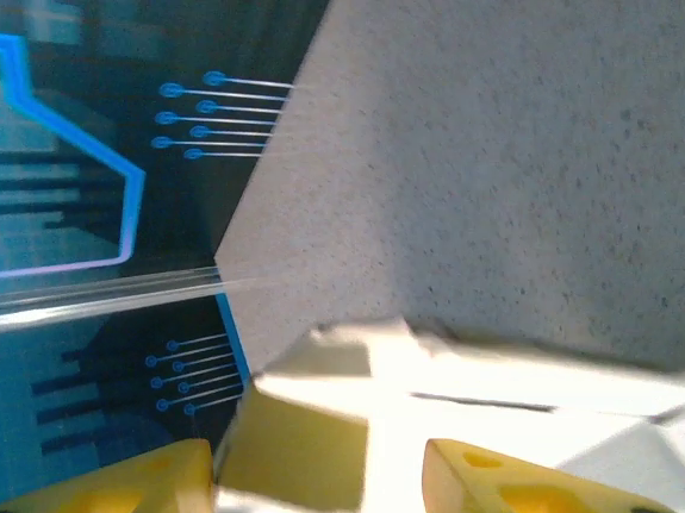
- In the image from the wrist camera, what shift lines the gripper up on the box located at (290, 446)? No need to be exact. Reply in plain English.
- Lining the jaws up with the box located at (290, 446) requires a translation of 5 millimetres left and 4 millimetres up.
